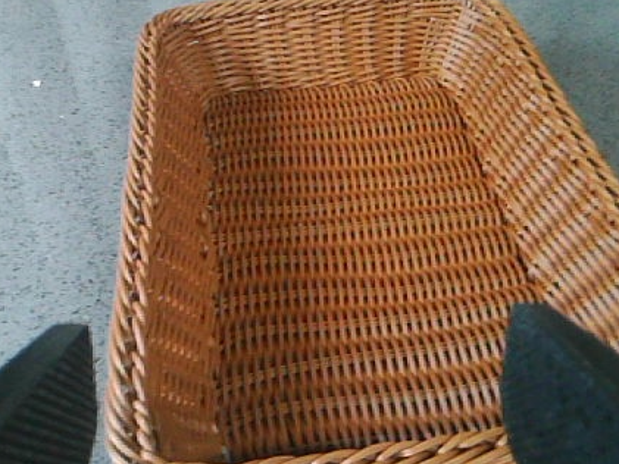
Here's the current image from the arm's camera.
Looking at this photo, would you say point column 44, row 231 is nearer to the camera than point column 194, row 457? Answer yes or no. no
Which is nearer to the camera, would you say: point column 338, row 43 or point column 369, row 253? For point column 338, row 43 versus point column 369, row 253, closer to the camera is point column 369, row 253.
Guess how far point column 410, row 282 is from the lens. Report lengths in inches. The depth of point column 410, row 282 is 15.1 inches.
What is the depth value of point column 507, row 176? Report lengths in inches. Seen from the camera, point column 507, row 176 lies at a depth of 16.4 inches.
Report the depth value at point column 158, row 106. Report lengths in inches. Point column 158, row 106 sits 16.3 inches from the camera.
